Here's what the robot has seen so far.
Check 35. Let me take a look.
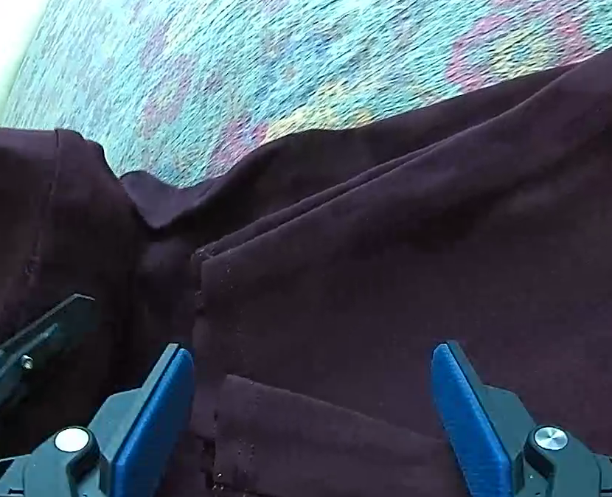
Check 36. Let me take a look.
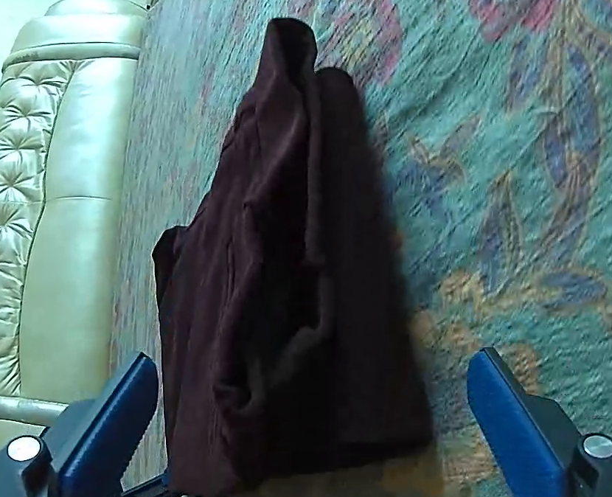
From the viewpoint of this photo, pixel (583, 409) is 8.8 cm away.
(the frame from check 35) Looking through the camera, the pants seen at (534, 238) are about 14.5 cm away.
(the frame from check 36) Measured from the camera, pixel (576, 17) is 9.3 cm away.
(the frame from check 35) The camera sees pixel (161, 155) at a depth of 34.5 cm.
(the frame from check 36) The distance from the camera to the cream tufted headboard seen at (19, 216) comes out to 116.4 cm.
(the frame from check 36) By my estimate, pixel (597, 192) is 9.1 cm from the camera.
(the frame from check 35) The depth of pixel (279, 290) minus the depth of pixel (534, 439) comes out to 13.1 cm.
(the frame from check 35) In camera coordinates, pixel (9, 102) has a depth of 102.0 cm.
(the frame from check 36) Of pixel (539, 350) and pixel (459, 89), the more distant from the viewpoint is pixel (459, 89).
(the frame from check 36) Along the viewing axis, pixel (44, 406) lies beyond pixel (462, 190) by 85.0 cm.
